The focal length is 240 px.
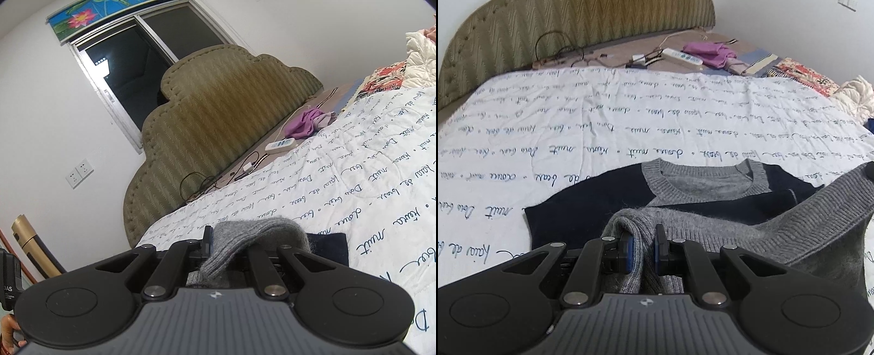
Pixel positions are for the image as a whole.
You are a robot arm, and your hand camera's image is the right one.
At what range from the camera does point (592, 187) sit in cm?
31.6

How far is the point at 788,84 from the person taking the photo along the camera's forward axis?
71.5 centimetres

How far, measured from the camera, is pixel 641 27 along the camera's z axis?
112.2 centimetres

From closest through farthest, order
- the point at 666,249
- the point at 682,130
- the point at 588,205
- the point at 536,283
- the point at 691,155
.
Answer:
1. the point at 536,283
2. the point at 666,249
3. the point at 588,205
4. the point at 691,155
5. the point at 682,130

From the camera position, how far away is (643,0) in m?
1.007

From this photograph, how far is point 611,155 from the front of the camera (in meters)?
0.376

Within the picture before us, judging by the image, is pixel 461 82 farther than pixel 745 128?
Yes

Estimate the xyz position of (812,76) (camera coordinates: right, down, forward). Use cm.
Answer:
(89.5, -56.8, 103.7)

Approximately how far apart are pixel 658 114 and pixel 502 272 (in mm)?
447

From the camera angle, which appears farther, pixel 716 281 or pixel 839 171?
pixel 839 171

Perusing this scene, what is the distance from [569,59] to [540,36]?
0.511 ft

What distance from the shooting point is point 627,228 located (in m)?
0.129

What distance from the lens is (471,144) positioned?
35.0 centimetres

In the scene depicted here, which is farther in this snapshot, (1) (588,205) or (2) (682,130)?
(2) (682,130)

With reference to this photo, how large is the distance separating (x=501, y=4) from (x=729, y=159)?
0.854m

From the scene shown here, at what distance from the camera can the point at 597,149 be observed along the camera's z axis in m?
0.381

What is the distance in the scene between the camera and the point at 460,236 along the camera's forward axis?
22.9 centimetres

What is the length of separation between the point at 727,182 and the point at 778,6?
199.2 cm

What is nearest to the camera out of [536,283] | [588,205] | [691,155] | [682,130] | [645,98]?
[536,283]

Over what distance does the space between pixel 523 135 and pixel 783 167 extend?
19.56 inches

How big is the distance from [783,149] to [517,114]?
1.885 ft

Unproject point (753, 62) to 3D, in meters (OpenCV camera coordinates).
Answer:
(0.534, -0.615, 1.091)

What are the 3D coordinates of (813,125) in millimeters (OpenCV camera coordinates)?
(436, -140, 541)
